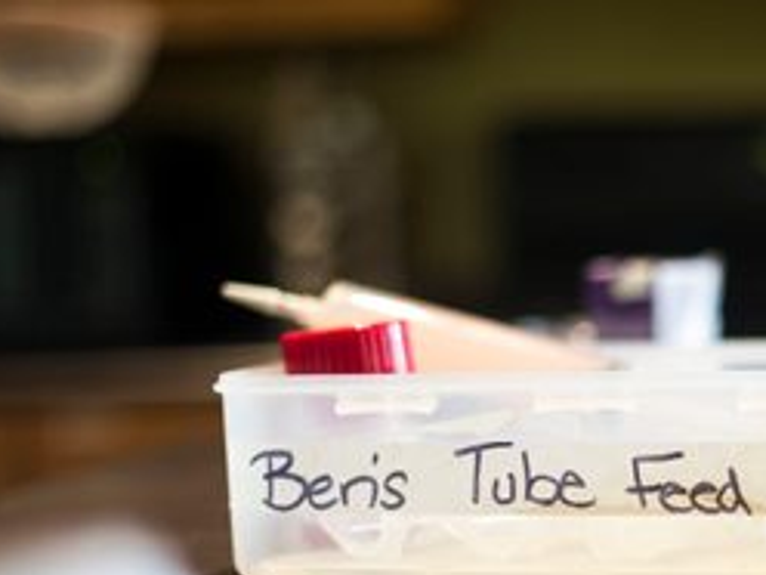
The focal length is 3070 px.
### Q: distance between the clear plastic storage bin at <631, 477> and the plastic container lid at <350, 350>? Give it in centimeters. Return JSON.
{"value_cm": 12.6}

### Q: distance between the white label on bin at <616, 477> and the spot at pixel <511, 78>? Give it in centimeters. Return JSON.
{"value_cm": 199.8}

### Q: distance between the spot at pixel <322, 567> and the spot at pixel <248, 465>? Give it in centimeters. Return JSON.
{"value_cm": 4.7}

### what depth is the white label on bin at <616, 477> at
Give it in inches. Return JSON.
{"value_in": 44.1}

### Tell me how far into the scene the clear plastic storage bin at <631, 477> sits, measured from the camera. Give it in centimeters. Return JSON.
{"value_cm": 111.8}

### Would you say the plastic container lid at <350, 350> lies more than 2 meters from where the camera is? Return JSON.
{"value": false}

